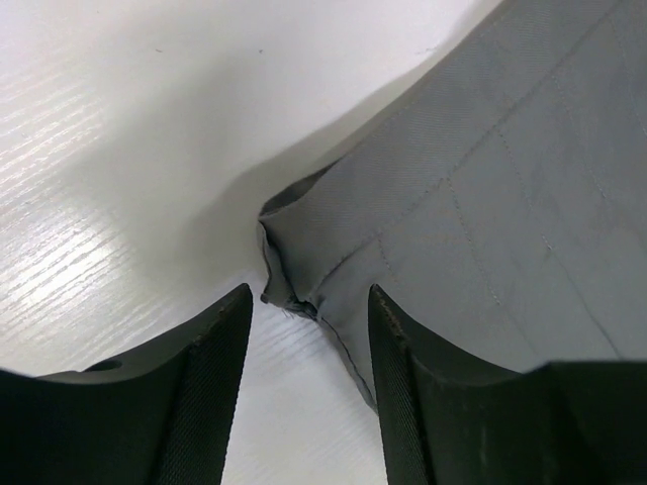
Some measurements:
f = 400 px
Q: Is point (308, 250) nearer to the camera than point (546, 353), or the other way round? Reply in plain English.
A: Of point (546, 353) and point (308, 250), nearest the camera position is point (308, 250).
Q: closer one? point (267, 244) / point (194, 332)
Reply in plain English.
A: When point (267, 244) and point (194, 332) are compared by distance to the camera, the closer is point (194, 332).
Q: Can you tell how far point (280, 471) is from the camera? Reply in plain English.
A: The camera is separated from point (280, 471) by 20.5 centimeters.
